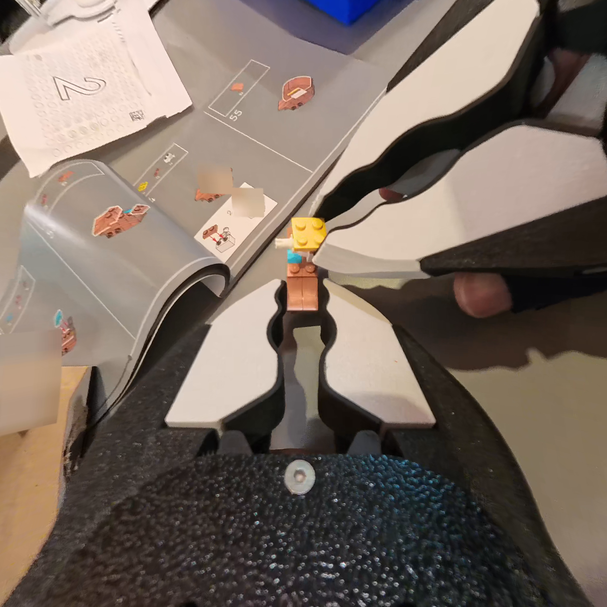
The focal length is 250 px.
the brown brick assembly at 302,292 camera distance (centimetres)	13
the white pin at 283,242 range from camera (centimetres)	12
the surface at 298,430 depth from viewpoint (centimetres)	14
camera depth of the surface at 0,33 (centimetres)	148
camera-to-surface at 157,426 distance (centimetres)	6
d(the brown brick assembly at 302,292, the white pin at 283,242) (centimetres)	3
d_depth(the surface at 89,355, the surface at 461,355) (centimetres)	3
